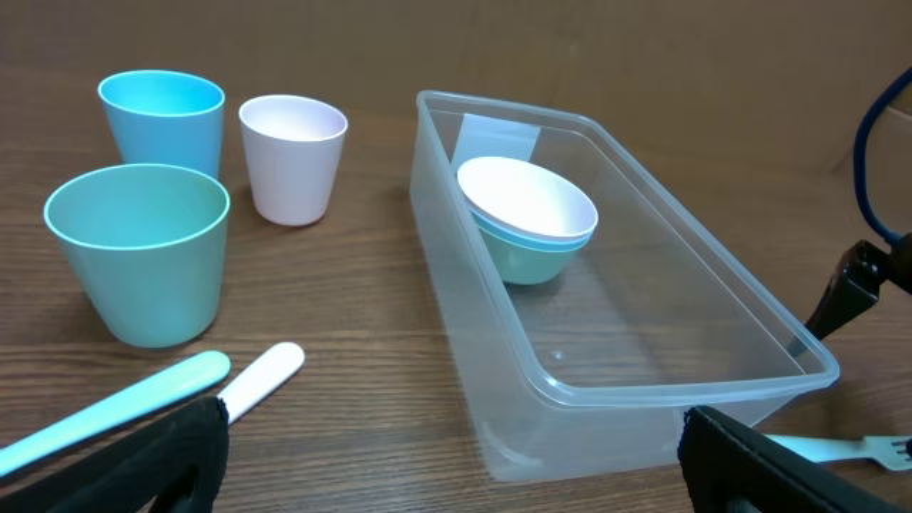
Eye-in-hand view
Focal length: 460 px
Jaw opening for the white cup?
roughly 64 mm
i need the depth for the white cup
Maybe 371 mm.
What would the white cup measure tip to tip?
Around 101 mm, longest side.
